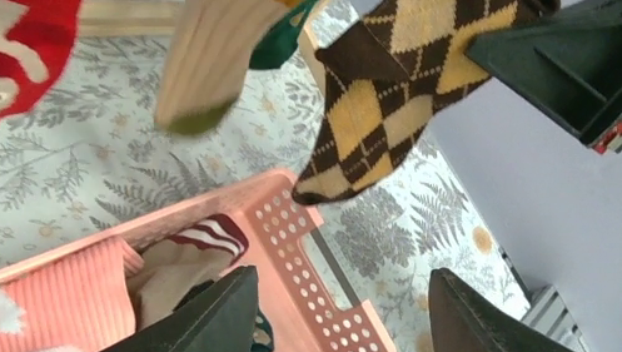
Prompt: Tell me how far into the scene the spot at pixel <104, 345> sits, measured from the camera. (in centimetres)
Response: 33 centimetres.

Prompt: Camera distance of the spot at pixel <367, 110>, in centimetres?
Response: 31 centimetres.

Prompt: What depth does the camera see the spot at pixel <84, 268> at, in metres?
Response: 0.35 metres.

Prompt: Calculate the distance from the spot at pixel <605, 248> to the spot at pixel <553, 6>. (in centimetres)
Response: 59 centimetres.

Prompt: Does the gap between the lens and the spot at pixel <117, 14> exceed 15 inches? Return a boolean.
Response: True

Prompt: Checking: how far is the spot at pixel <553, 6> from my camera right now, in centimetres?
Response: 28 centimetres.

